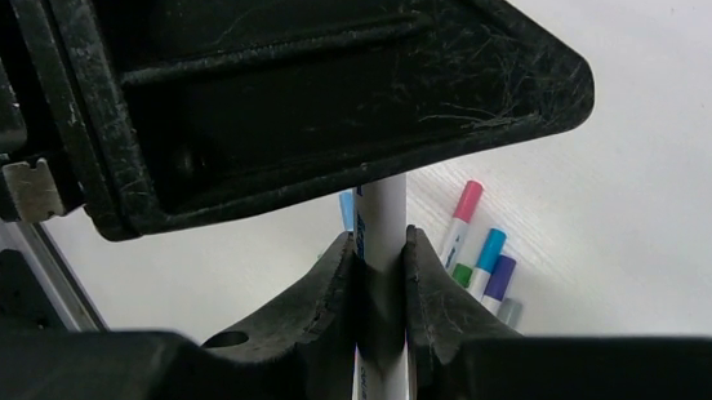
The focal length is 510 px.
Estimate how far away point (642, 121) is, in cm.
36.0
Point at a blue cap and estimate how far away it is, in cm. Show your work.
Position in the image: (494, 241)
Opposite edges: (484, 269), (499, 230)
Size in the image = √((499 − 484)² + (269 − 230)²) = 42 px
True size ≈ 2.9 cm
Depth = focal length × true size / size in the image = 510 × 2.9 / 42 = 35.2 cm
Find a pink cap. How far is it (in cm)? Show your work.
Position in the image: (468, 200)
Opposite edges: (461, 218), (476, 182)
Size in the image = √((476 − 461)² + (218 − 182)²) = 39 px
True size ≈ 2.8 cm
Depth = focal length × true size / size in the image = 510 × 2.8 / 39 = 36.6 cm
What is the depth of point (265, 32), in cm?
8.5
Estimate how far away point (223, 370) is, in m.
0.04
